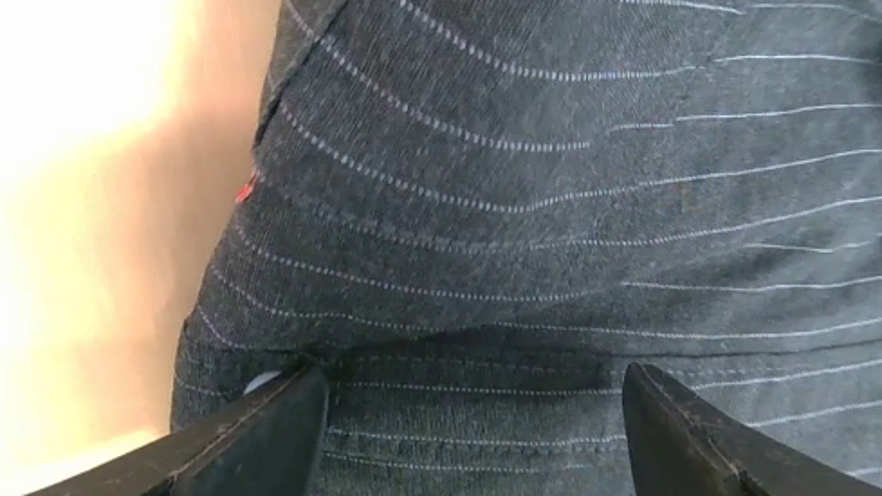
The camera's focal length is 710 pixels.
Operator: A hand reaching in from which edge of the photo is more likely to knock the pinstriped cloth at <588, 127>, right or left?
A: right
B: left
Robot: A
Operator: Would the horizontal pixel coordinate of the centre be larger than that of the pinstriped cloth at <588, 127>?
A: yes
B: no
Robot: B
